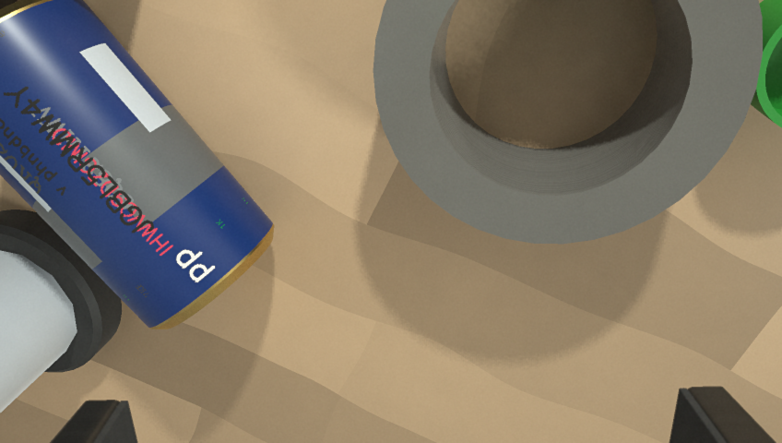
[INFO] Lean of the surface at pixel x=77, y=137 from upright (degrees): 57 deg
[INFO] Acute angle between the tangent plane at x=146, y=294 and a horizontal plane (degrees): 5 deg
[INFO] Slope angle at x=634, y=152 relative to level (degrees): 90 deg
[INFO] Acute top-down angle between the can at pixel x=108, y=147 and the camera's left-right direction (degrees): 52 deg
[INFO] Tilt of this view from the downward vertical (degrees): 28 deg
